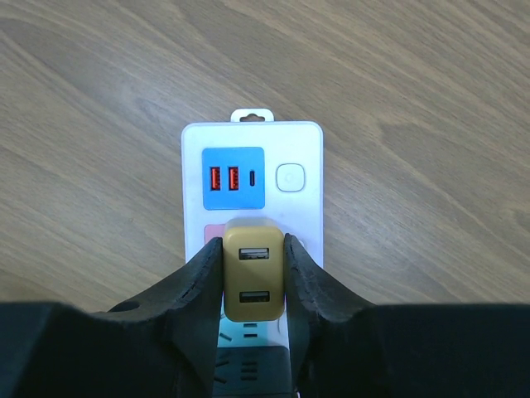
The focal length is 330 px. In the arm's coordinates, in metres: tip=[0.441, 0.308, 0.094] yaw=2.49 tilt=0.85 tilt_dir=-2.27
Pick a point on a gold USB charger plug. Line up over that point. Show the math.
Gold USB charger plug: at (252, 240)
Where the gripper would land: (255, 243)
Offset right in the picture ≈ -0.001 m
Offset up in the picture ≈ 0.003 m
Picture right, in the arm's axes = (cos(yaw), sin(yaw)) = (cos(2.49), sin(2.49)) = (-0.795, 0.606)
Picture up, in the arm's axes = (-sin(yaw), cos(yaw)) = (-0.606, -0.795)
Move = offset right × picture right + offset up × picture up = -0.001 × (-0.795, 0.606) + 0.003 × (-0.606, -0.795) = (-0.001, -0.003) m
New position = tip + move = (0.441, 0.308) + (-0.001, -0.003) = (0.440, 0.305) m
Length of the move = √((-0.001)² + (-0.003)²) = 0.003 m
Lined up already (within 0.02 m)? 0.003 < 0.02, so yes
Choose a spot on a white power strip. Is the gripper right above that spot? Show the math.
White power strip: at (233, 180)
Where the gripper would land: (255, 243)
Offset right in the picture ≈ -0.011 m
Offset up in the picture ≈ 0.031 m
Picture right, in the arm's axes = (cos(yaw), sin(yaw)) = (cos(2.49), sin(2.49)) = (-0.795, 0.606)
Picture up, in the arm's axes = (-sin(yaw), cos(yaw)) = (-0.606, -0.795)
Move = offset right × picture right + offset up × picture up = -0.011 × (-0.795, 0.606) + 0.031 × (-0.606, -0.795) = (-0.010, -0.031) m
New position = tip + move = (0.441, 0.308) + (-0.010, -0.031) = (0.431, 0.277) m
Length of the move = √((-0.010)² + (-0.031)²) = 0.033 m
Lined up (within 0.02 m)? 0.033 ≥ 0.02, so no
